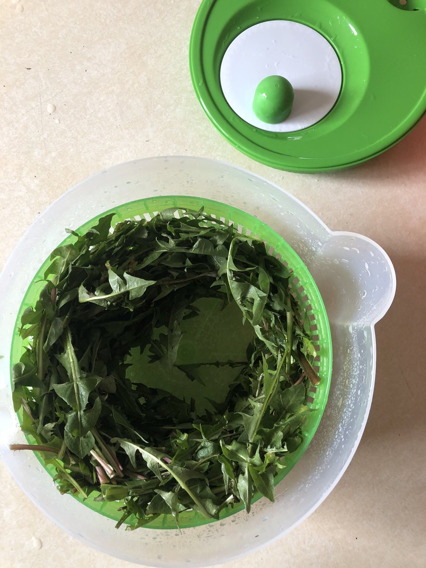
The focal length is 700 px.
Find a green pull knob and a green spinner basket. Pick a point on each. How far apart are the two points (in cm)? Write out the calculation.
Green pull knob: at (273, 99), depth ≈ 53.3 cm
Green spinner basket: at (299, 293), depth ≈ 52.4 cm
Difference in the image plane ≈ 15.0 cm
Depth difference = 53.3 - 52.4 = 0.9 cm
Distance = sqrt(difference in the image plane^2 + depth difference^2) = sqrt(15.0^2 + 0.9^2) = 15.0 cm
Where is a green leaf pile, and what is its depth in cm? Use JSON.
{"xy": [147, 418], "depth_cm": 52.1}
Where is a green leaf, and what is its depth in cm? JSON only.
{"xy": [117, 288], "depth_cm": 45.7}
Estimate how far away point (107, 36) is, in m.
0.581
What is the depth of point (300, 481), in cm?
49.2
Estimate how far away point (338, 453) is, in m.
0.484
